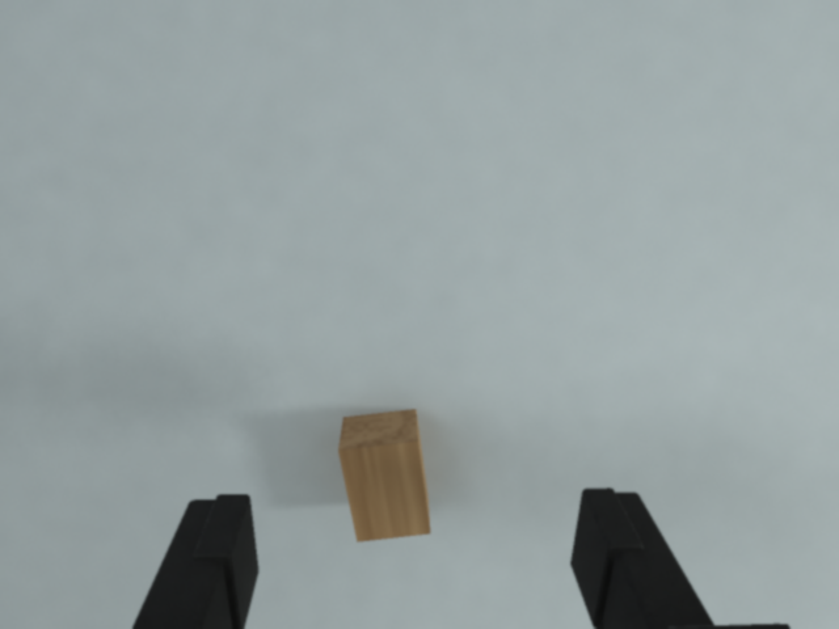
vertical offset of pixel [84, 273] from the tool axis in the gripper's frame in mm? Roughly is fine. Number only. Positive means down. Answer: -50
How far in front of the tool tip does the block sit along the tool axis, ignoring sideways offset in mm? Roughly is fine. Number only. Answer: 46
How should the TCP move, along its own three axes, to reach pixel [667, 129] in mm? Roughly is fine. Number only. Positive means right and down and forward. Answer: +80, -94, +64
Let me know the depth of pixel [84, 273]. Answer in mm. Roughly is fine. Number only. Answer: 190
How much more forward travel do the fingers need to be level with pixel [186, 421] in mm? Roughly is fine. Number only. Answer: 67
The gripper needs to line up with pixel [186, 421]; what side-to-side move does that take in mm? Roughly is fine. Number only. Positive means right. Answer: -82
